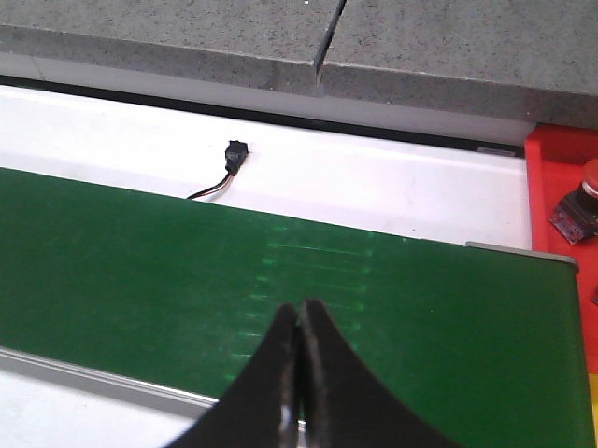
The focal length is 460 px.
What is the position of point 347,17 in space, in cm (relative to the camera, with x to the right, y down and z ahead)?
(5.4, -20.8, 49.0)

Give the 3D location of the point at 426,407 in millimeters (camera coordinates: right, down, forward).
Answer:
(78, 117, 279)

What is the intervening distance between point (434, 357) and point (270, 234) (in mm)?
145

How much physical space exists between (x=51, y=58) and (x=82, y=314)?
1.180ft

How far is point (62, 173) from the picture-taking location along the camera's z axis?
1.649 feet

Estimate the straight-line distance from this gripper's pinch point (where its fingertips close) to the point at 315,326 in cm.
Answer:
2.1

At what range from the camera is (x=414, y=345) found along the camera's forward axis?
11.84 inches

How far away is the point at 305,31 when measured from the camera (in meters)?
0.48

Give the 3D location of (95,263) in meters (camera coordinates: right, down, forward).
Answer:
(-0.151, 0.038, 0.348)

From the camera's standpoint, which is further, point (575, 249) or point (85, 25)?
point (85, 25)

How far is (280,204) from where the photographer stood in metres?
0.46

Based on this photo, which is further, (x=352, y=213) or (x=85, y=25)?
(x=85, y=25)

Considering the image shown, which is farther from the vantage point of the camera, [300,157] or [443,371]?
[300,157]

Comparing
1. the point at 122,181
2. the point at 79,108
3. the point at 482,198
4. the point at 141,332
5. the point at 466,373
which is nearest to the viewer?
the point at 466,373

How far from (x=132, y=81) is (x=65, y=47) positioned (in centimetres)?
7.6

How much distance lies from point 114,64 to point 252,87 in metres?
0.16

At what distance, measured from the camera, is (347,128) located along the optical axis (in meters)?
0.52

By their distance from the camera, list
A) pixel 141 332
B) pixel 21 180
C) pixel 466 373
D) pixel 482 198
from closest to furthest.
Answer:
pixel 466 373 → pixel 141 332 → pixel 21 180 → pixel 482 198

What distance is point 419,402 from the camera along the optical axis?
28.0 centimetres

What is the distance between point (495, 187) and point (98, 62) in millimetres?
449

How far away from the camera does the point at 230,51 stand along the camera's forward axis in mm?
464

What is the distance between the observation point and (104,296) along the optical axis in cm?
33.2

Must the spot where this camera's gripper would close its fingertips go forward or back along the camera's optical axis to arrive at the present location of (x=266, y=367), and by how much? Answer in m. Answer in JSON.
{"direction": "back", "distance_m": 0.035}

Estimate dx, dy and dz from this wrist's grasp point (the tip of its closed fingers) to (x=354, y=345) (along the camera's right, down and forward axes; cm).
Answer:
(3.5, 5.5, 18.6)

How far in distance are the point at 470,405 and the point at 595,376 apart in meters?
0.11

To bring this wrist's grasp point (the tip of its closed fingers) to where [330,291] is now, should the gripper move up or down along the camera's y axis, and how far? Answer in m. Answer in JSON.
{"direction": "down", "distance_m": 0.024}

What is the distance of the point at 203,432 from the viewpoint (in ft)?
0.21
